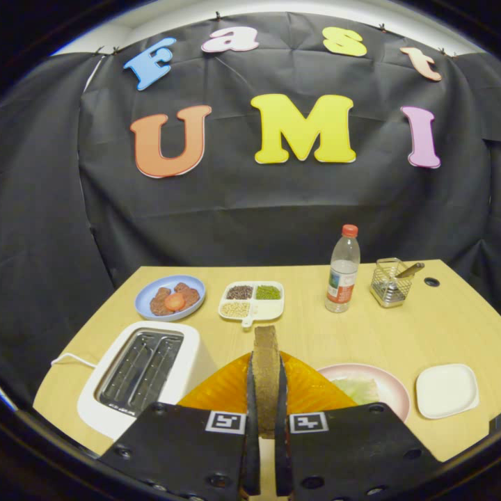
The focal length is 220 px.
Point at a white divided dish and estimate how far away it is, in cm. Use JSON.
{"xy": [264, 308], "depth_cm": 53.2}
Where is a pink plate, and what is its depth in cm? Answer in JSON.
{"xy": [391, 390], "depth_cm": 27.5}
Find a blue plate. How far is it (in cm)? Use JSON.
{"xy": [168, 282], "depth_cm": 61.5}
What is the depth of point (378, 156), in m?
0.692
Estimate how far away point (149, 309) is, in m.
0.502
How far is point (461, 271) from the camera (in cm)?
84.2
